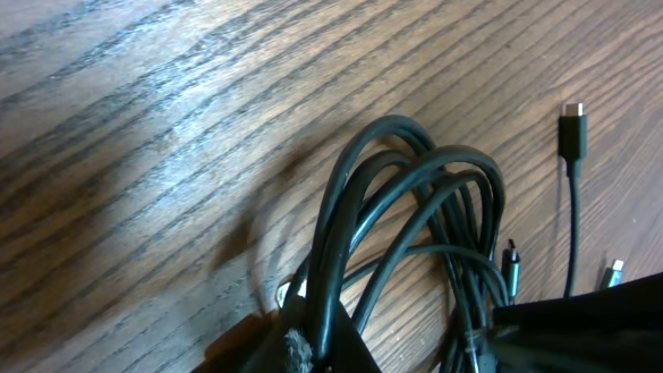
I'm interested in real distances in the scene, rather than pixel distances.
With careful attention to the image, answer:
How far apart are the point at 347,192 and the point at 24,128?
0.253ft

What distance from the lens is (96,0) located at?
84 millimetres

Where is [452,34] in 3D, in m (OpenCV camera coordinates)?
(0.050, -0.062, 0.152)

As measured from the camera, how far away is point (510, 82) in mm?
178

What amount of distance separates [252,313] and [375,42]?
0.101 metres

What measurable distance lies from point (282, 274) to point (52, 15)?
0.092 meters

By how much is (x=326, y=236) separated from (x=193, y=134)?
46 millimetres

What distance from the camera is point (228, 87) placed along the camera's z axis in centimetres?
10.4

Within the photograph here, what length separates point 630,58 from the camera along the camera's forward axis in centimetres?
24.9

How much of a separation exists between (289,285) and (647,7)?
0.303 metres

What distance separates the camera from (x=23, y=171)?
0.080 meters

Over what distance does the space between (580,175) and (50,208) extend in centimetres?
26.4

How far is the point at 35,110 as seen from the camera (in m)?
0.080

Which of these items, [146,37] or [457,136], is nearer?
[146,37]

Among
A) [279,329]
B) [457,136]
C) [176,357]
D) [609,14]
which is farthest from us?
[609,14]

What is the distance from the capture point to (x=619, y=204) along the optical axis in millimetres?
268

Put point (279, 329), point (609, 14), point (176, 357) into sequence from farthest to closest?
point (609, 14), point (176, 357), point (279, 329)

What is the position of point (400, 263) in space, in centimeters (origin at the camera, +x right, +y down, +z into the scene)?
(2.8, 3.1, 15.1)

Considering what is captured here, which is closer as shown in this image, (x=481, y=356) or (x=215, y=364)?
(x=215, y=364)

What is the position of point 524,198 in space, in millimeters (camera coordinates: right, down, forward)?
(102, 7, 197)

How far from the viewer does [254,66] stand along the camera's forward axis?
0.107m

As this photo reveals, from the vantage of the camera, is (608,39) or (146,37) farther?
(608,39)

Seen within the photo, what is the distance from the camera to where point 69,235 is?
8.7cm
